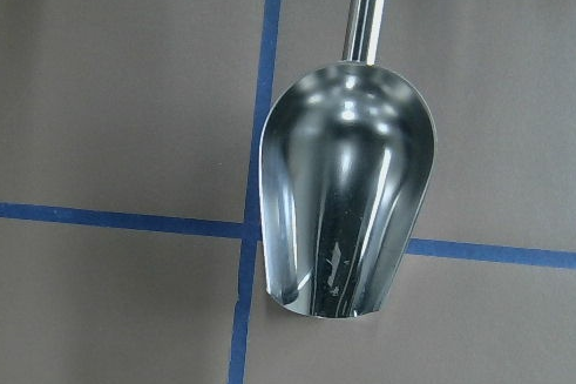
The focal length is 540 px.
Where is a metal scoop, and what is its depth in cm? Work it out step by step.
Position in the image: (346, 194)
Opposite edges: (261, 145), (433, 155)
Span in pixels = sqrt((433 - 261)^2 + (155 - 145)^2) = 172 px
Physical span ≈ 9.6 cm
Depth = focal length * physical span / span in pixels = 540 * 9.6 / 172 = 30.1 cm
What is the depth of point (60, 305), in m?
0.35
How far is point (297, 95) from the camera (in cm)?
30.3
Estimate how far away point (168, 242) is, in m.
0.35
